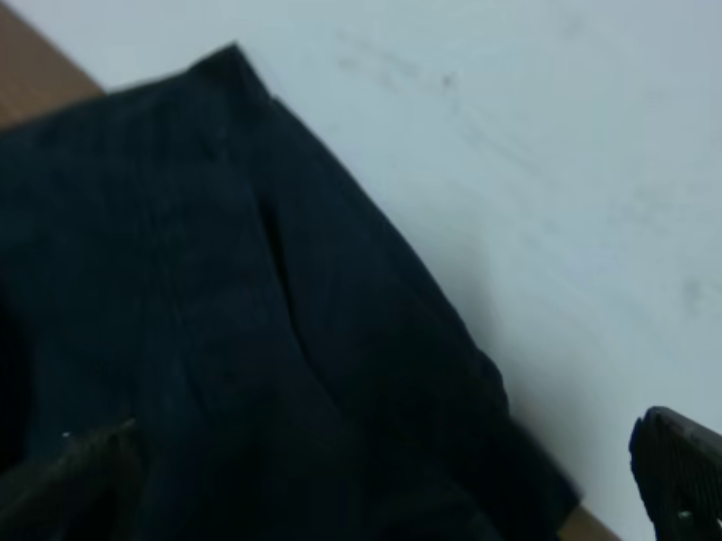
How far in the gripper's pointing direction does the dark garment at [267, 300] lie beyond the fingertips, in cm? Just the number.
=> 11.5
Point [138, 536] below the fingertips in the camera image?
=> yes
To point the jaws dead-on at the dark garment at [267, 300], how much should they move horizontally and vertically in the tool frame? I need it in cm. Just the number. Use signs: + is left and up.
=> [5.2, -4.0]
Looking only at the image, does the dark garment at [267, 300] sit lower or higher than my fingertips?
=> higher
